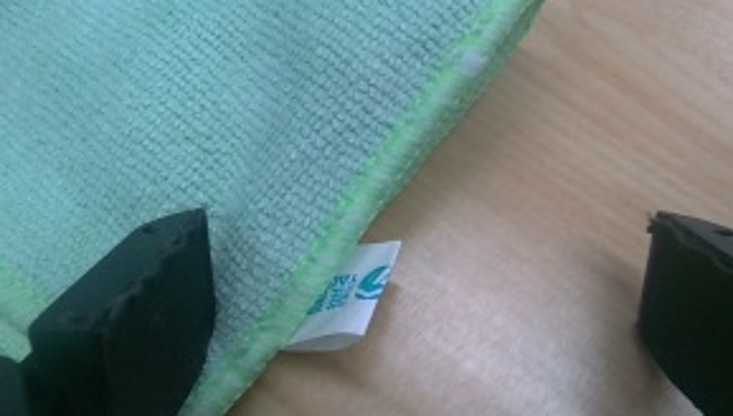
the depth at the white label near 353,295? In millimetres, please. Around 90 millimetres.
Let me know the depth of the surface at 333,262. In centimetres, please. I'd estimate 8.7 centimetres.
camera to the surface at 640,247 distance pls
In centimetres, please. Somewhere near 10.6 centimetres.
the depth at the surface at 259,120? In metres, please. 0.095 metres or so.
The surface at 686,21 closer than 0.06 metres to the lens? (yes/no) no
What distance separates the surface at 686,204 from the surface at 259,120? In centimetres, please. approx 8.5 centimetres
